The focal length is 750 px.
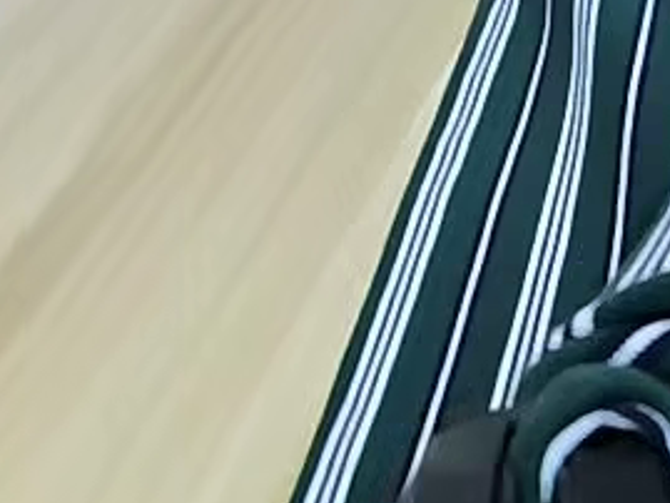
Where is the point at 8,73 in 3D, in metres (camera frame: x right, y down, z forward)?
(-0.128, -0.070, 0.361)

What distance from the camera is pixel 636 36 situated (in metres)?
0.203

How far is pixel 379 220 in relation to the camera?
0.218 meters

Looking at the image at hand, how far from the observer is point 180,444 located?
209 millimetres

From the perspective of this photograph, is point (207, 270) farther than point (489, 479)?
Yes

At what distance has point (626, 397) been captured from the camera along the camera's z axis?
7.6cm

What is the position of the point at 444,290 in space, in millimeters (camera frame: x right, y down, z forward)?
(26, 9, 184)

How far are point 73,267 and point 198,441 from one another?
9.2cm

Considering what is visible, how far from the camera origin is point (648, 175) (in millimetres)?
175

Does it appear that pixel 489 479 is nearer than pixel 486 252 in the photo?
Yes

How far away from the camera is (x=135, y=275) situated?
10.15 inches

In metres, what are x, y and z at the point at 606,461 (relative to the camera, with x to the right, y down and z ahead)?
(0.027, 0.021, 0.072)

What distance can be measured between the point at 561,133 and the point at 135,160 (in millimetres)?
158

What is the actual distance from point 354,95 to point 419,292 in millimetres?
95

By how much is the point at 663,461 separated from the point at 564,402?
12 mm

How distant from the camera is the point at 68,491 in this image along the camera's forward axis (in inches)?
8.54

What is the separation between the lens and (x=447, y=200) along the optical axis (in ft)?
0.658

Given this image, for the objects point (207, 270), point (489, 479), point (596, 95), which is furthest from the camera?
point (207, 270)

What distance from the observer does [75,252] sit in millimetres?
277

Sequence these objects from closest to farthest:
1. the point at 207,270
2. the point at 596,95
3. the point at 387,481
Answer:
the point at 387,481 → the point at 596,95 → the point at 207,270

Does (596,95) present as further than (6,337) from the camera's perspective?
No

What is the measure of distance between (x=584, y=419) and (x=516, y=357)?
0.089 metres

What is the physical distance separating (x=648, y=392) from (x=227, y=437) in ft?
0.475
